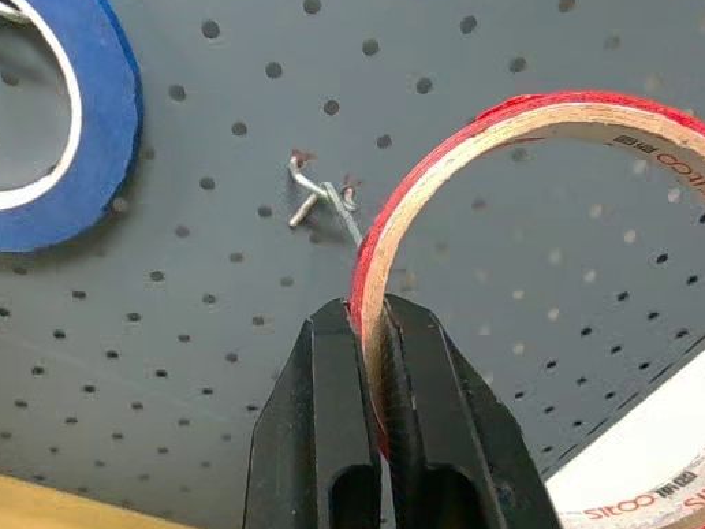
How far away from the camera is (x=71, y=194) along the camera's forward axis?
0.592ft

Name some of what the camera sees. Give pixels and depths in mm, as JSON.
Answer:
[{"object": "tape", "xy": [551, 338], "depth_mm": 270}, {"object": "bare metal hook", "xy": [334, 197], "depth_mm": 207}]

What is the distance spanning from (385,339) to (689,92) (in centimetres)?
19.4

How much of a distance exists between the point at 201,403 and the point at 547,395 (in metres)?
0.180

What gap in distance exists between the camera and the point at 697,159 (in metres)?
0.094

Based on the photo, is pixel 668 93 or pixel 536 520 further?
pixel 668 93

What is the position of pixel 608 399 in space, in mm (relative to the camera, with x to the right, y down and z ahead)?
(141, 75, 305)

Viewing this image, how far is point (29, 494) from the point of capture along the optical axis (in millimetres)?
266

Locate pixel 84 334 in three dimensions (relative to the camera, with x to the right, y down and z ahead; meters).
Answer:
(-0.114, 0.030, 0.219)

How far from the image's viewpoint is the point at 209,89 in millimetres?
182

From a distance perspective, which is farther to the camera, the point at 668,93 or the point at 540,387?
the point at 540,387

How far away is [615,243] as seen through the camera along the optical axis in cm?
24.8

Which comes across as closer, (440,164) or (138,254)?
(440,164)

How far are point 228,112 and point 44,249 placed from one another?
0.290ft

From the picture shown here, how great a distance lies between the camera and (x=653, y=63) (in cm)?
20.6

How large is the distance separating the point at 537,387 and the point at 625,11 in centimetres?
17.9

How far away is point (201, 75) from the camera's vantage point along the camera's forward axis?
179mm

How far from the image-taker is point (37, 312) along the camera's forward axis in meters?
0.210
